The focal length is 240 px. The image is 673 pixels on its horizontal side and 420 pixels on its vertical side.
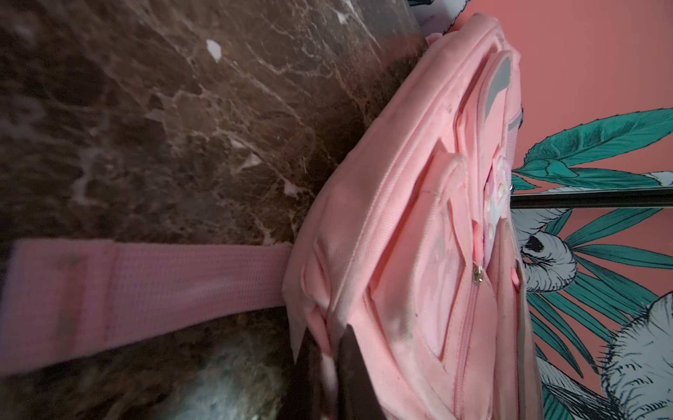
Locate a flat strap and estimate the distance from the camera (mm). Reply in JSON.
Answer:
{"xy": [145, 287], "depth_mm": 74}

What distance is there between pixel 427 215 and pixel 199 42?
12.1 centimetres

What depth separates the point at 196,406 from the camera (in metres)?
0.083

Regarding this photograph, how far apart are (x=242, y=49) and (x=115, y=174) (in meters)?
0.067

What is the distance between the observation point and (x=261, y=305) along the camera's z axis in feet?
0.337

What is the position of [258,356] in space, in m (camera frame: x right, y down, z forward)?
(-0.030, 0.062, 0.101)

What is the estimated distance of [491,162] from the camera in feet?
0.770

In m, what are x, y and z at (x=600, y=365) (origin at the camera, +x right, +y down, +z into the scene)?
(0.594, 0.335, 0.518)

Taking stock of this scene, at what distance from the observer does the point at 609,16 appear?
25.0 cm

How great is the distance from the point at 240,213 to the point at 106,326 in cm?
5.0

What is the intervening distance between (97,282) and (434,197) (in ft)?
0.447

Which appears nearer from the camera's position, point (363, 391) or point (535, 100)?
point (363, 391)

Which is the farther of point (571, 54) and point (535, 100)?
point (535, 100)

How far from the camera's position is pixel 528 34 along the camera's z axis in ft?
0.913

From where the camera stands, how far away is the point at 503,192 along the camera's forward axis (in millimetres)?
270

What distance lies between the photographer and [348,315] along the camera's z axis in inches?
3.26

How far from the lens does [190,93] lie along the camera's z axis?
0.086 metres

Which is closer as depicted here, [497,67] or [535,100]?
[497,67]
